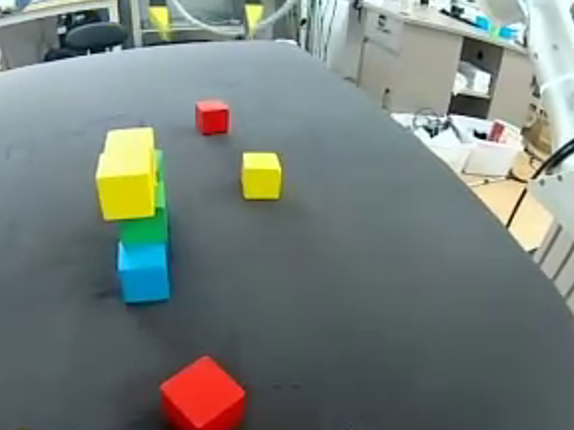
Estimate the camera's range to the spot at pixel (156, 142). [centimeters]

Close to 44.1 centimeters.

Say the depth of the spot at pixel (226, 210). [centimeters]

Depth: 35.0 centimeters.

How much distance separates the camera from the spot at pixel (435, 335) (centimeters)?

Somewhere near 26.9 centimeters.

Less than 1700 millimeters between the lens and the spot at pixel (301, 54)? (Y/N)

Y

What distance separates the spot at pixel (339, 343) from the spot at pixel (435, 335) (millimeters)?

Estimated: 72 millimeters.

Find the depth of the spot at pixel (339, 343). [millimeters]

Depth: 253 millimeters.

